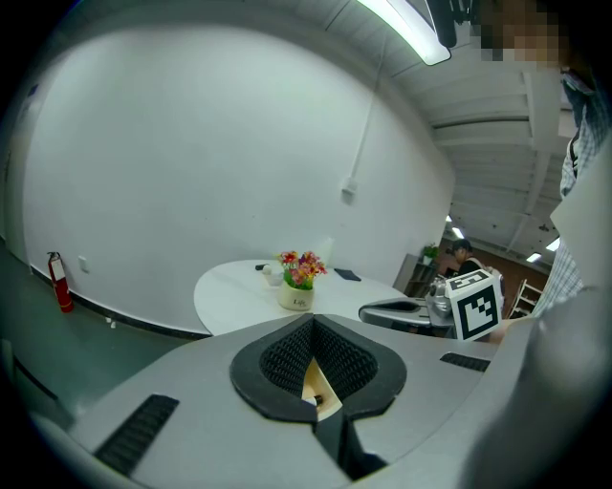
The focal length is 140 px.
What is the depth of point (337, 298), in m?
0.630
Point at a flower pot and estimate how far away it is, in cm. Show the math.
Position in the image: (294, 299)
Edges: (278, 292), (311, 302)
Size in pixels = √((311 − 278)² + (302 − 292)²) = 34 px
Real size ≈ 11.6 cm
Depth = focal length × real size / size in pixels = 140 × 11.6 / 34 = 47.8 cm
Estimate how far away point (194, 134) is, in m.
0.510
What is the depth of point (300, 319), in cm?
9.8
